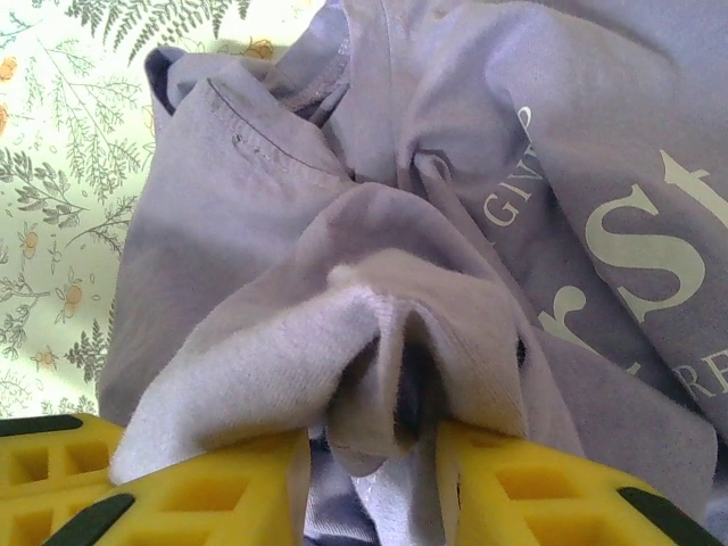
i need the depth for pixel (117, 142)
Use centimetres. 26.8cm
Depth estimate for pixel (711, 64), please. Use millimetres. 157mm
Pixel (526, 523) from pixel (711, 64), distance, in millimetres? 178mm
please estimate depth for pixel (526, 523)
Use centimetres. 5.6cm
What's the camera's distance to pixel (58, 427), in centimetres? 12.5cm
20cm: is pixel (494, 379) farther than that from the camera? No
